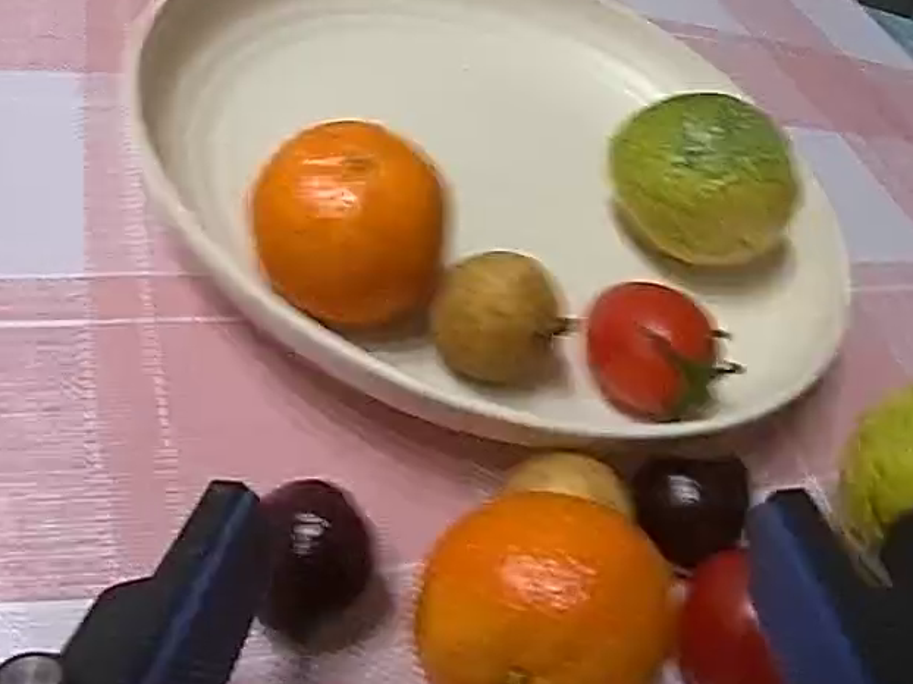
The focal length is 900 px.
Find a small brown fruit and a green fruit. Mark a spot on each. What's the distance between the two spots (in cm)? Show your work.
Small brown fruit: at (495, 316), depth ≈ 21.3 cm
Green fruit: at (700, 176), depth ≈ 25.3 cm
Gap in the image plane ≈ 6.9 cm
Depth gap = 25.3 - 21.3 = 4.0 cm
Total distance = sqrt(gap in the image plane^2 + depth gap^2) = sqrt(6.9^2 + 4.0^2) = 8.0 cm
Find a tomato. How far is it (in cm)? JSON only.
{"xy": [730, 650], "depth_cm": 17.5}
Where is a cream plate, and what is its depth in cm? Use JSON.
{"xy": [385, 34], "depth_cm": 32.0}
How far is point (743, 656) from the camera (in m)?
0.174
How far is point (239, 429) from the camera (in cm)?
20.0
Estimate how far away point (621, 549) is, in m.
0.158
